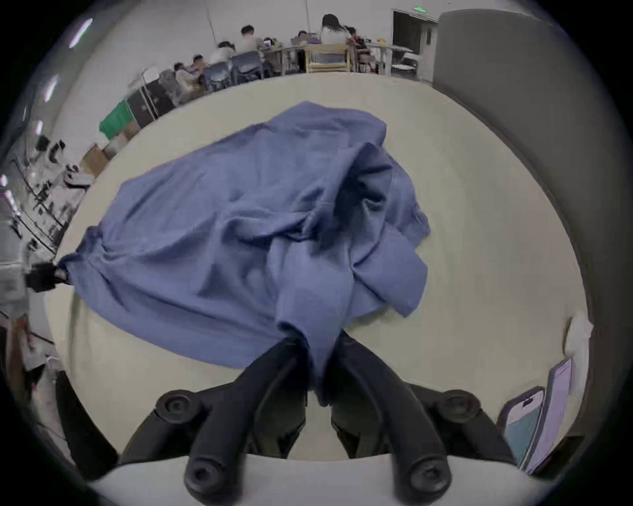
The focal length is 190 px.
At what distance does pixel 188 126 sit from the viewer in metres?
0.464

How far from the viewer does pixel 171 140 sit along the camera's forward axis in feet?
1.388

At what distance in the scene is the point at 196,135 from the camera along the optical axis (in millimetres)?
388

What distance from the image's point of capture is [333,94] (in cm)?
43.9

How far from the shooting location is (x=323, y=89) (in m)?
0.489

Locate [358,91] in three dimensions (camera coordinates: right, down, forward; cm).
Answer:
(14.3, -54.5, 46.5)

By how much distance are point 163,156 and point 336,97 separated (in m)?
0.523

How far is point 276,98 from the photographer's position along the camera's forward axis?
0.464m

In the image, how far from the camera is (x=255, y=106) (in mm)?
444

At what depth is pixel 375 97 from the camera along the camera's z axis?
0.421 meters

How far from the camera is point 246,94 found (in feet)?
1.873

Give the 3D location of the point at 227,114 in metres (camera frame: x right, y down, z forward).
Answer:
(-0.278, -0.435, 0.441)

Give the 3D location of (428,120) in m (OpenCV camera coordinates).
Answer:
(0.278, -0.330, 0.334)
